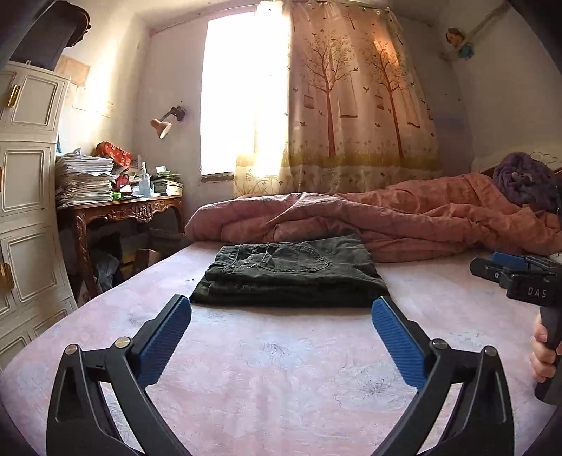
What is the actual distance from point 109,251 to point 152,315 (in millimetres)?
1104

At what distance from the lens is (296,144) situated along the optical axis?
4.186 ft

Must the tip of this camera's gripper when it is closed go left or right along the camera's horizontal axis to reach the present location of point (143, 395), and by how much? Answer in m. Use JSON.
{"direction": "left", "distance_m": 0.039}

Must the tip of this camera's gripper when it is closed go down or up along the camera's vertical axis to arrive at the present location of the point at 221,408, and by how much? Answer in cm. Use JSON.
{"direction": "down", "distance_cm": 11.5}

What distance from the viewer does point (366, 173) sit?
1.26m

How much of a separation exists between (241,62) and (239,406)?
5.901 ft

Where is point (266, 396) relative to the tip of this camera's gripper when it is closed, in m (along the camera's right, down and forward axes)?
(-0.012, 0.111, 0.024)

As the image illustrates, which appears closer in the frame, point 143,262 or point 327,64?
point 143,262

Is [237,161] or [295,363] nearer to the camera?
[295,363]

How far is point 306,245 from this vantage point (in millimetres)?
516

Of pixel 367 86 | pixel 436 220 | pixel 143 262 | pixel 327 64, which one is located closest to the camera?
pixel 436 220

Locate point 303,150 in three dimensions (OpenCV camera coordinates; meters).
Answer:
(0.150, -0.528, 1.280)

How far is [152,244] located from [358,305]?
1133 mm

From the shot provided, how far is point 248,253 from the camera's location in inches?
19.07

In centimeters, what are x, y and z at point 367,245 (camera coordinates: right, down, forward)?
(23.0, 2.9, 53.7)

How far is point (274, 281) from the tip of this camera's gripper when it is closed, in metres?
0.21

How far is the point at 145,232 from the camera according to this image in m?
1.10

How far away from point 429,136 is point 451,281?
138.1 centimetres

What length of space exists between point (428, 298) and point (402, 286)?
0.07 metres

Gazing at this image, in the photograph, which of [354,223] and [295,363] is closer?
[295,363]

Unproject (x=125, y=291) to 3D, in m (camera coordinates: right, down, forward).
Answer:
(-0.332, 0.123, 0.367)

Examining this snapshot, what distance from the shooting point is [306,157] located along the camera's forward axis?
1.29 m

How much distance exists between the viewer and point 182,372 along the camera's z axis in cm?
17.6

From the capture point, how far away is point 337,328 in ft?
0.85

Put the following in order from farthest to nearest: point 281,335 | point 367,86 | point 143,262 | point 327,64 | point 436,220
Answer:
point 327,64 → point 367,86 → point 143,262 → point 436,220 → point 281,335

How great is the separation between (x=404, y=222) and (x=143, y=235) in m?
1.28

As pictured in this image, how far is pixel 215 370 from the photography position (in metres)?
0.19
